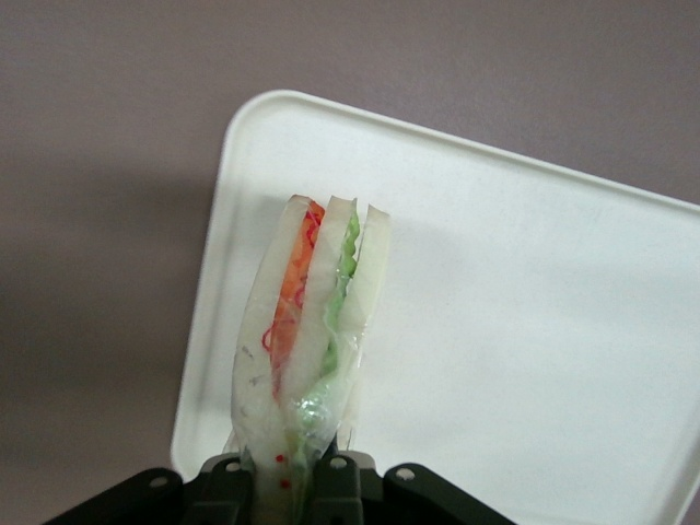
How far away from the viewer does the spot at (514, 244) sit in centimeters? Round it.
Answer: 28
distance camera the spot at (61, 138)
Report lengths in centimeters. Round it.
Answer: 24
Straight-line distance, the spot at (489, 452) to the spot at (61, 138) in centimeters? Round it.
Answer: 35
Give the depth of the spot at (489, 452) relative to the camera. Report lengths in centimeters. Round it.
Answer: 31
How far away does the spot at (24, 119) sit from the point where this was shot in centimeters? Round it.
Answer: 24
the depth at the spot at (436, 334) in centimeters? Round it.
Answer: 29
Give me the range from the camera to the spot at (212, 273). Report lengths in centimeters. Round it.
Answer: 27
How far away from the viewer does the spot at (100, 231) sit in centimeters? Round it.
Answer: 26
